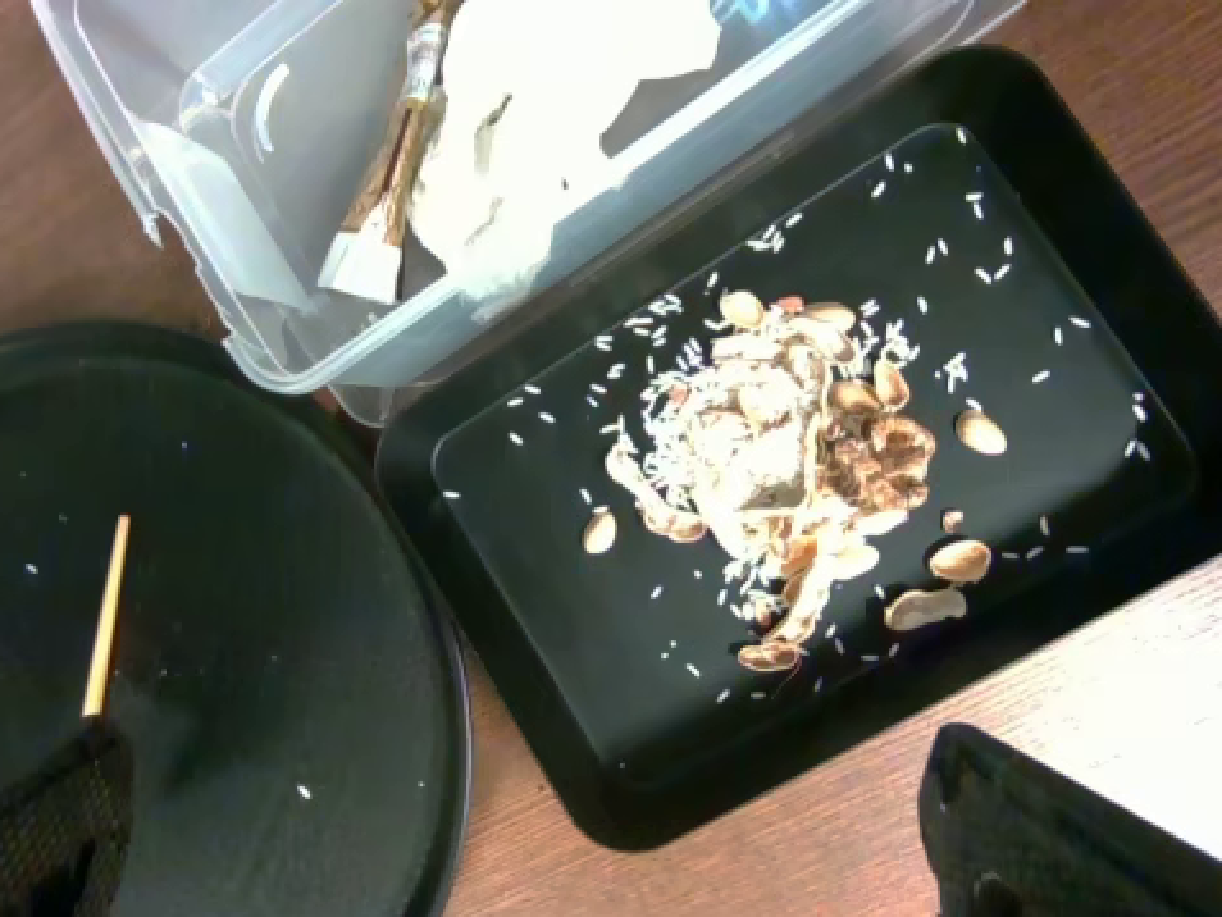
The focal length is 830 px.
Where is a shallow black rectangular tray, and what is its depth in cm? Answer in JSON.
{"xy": [669, 733], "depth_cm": 33.4}
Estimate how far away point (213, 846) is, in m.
0.374
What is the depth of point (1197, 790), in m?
0.295
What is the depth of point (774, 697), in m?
0.325
